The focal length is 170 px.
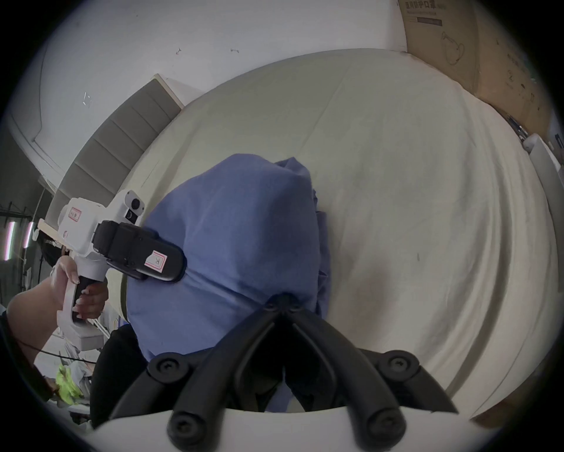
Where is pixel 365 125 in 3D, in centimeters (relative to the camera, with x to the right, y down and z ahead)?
(10.3, -12.3, 16.5)

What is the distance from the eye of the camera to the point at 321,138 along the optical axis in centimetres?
17.8

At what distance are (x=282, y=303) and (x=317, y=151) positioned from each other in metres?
0.15

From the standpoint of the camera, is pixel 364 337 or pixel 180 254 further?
pixel 180 254

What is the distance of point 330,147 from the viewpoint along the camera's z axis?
0.544ft

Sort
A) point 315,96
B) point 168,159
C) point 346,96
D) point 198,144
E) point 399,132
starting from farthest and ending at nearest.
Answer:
1. point 168,159
2. point 198,144
3. point 315,96
4. point 346,96
5. point 399,132

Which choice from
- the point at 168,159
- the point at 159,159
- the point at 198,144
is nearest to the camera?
the point at 198,144

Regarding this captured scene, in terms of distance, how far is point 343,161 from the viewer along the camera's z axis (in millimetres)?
152

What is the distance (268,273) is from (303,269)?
2.3 centimetres

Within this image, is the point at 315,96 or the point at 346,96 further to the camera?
the point at 315,96

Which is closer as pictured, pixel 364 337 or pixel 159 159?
pixel 364 337

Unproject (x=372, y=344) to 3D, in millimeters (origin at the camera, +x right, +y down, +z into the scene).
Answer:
(60, 78, 82)

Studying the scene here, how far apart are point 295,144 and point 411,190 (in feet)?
0.46

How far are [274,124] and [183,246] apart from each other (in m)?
0.21

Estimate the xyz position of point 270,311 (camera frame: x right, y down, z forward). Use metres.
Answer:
(-0.006, 0.047, 0.085)

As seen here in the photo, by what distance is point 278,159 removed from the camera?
0.608 feet

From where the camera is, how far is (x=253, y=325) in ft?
0.24

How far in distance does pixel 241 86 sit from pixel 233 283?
2.297 feet

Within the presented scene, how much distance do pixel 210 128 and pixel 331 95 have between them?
276 mm

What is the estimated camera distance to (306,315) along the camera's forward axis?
79 millimetres

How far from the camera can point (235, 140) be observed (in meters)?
0.25

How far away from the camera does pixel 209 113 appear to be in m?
0.42

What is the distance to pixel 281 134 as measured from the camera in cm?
20.9
